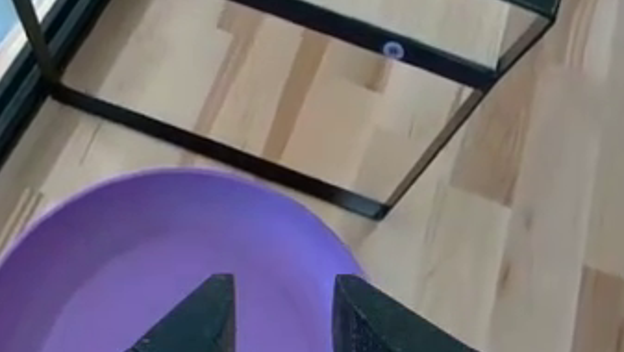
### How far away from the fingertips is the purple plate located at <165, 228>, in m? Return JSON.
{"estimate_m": 0.212}

